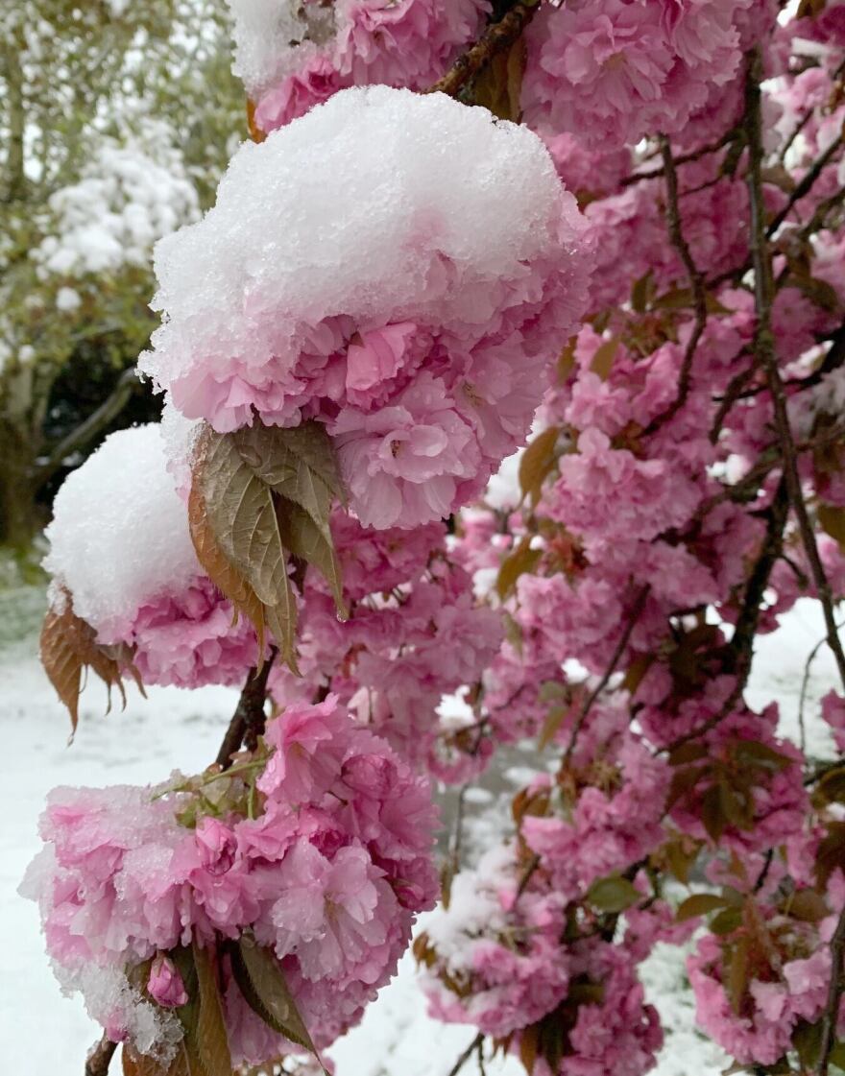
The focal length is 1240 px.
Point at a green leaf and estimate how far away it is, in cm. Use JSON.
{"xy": [246, 534], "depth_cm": 32.4}
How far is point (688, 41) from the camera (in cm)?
39.8
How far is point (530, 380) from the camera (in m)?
0.338
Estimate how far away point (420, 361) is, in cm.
31.4
